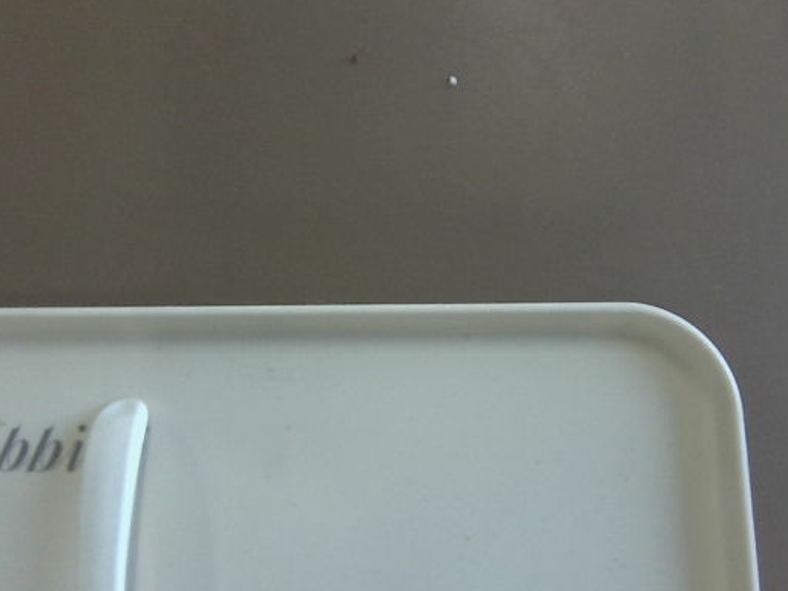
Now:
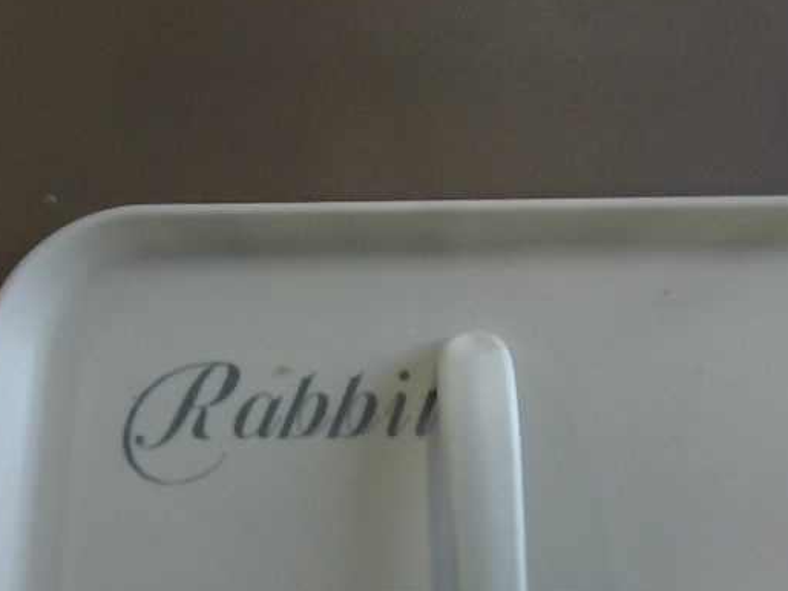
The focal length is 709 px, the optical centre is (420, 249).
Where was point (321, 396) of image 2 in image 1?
[24, 442]
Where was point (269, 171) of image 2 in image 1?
[2, 276]
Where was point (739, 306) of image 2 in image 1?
[323, 380]
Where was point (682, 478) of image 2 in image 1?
[268, 504]
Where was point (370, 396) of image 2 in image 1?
[57, 442]
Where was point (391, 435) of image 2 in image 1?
[70, 470]
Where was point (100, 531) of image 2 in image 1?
out of view
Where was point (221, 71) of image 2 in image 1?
out of view
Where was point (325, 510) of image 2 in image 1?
[21, 521]
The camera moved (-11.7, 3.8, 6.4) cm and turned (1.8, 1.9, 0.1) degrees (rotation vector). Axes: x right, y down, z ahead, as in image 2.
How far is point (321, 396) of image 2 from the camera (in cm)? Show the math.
Match in image 1: (24, 442)
Lens distortion: small
Corrected for the turn = (24, 442) rotated by (-1.8, -1.9, -0.1) degrees = (-11, 471)
Parallax in x = -11 − 321 = -332 px
Pixels from centre = -11 − 420 = -431 px
Depth = (focal length × move right − pixels from centre × move ahead) ÷ parallax = (709 × (-11.7) − (-431) × 6.4) ÷ (-332) = (-8295.3 − (-2758.4)) ÷ (-332) = -5536.9 ÷ (-332) = 16.7 cm
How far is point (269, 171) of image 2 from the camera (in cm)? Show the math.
Match in image 1: (2, 276)
Lens distortion: small
Corrected for the turn = (2, 276) rotated by (-1.8, -1.9, -0.1) degrees = (-31, 300)
Parallax in x = -31 − 269 = -300 px
Pixels from centre = -31 − 420 = -451 px
Depth = (focal length × move right − pixels from centre × move ahead) ÷ parallax = (709 × (-11.7) − (-451) × 6.4) ÷ (-300) = (-8295.3 − (-2886.4)) ÷ (-300) = -5408.9 ÷ (-300) = 18.0 cm
